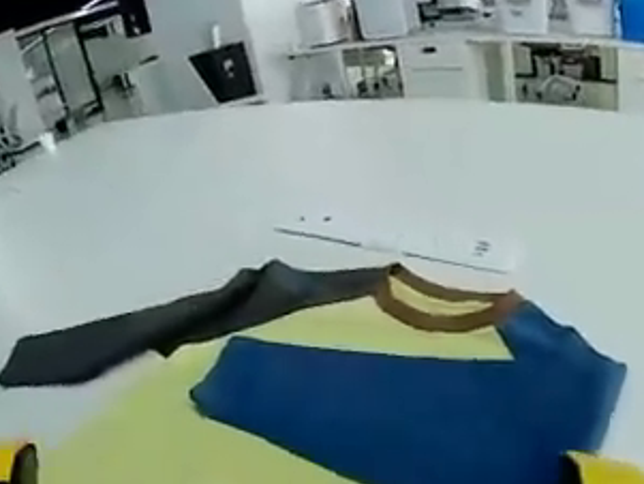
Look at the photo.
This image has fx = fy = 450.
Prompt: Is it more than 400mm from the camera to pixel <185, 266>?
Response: yes

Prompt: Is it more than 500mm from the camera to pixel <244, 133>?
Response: yes

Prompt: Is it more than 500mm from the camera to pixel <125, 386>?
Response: no

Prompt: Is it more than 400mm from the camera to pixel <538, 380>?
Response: no

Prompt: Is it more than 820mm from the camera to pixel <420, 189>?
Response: no

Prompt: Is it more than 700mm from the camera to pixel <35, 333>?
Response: no

